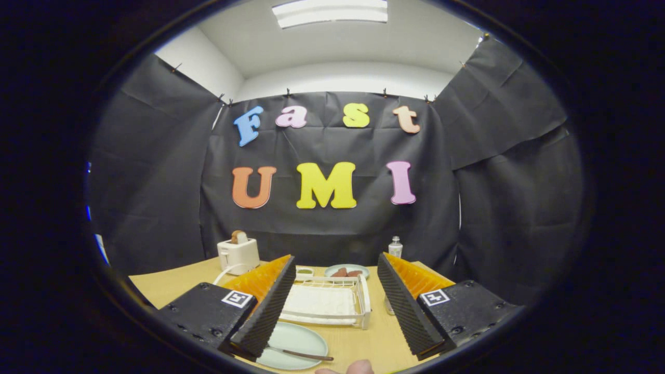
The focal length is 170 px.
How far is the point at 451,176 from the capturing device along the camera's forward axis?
0.957 metres

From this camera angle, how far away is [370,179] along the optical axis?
0.993 metres

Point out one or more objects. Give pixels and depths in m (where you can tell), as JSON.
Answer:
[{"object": "dish rack", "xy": [327, 304], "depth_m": 0.378}, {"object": "bottle", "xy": [395, 247], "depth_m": 0.617}, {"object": "table", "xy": [171, 285]}, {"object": "plate", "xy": [296, 340]}, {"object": "toaster", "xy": [238, 254], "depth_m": 0.546}]

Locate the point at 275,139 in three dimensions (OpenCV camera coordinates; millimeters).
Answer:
(-417, -395, 1022)

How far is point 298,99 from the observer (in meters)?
1.105

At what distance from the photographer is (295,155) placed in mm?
1007

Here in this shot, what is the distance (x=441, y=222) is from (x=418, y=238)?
7.91 inches

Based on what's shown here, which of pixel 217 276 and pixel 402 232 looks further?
pixel 402 232

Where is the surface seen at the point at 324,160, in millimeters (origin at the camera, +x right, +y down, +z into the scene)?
(-75, -218, 1008)

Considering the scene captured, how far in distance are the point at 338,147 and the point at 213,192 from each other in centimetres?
92.5

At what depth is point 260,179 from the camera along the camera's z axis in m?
0.968

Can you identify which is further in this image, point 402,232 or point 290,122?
point 290,122

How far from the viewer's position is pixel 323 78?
1.249 m

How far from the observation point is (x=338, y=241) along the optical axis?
0.906 meters

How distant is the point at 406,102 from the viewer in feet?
3.671

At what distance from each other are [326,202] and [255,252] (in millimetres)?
501

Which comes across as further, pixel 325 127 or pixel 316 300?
pixel 325 127

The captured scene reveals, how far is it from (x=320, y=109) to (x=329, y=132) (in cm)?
24.4
